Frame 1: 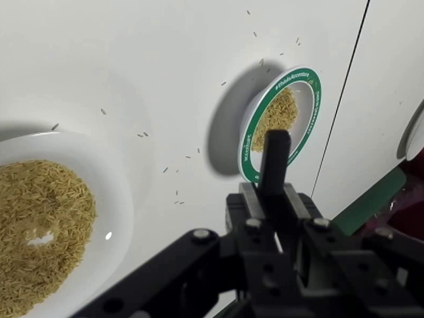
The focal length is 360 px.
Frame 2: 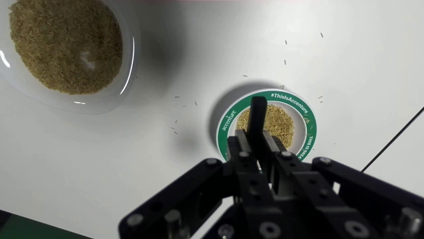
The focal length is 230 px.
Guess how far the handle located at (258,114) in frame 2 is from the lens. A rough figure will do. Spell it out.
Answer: fifteen centimetres
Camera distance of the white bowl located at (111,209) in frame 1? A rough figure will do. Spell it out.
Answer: thirty-six centimetres
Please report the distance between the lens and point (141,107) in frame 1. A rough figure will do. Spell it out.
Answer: thirty-six centimetres
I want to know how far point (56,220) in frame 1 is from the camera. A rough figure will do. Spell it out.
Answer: thirty-three centimetres
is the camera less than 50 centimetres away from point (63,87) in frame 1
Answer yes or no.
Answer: yes
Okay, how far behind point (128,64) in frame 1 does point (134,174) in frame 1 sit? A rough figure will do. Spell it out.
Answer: seven centimetres
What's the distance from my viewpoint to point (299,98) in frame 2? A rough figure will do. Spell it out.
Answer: thirty-five centimetres
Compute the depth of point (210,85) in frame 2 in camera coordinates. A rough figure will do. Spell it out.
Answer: thirty-nine centimetres
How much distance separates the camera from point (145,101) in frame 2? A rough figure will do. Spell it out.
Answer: forty centimetres
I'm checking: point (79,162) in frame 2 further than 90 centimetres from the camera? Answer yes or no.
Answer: no
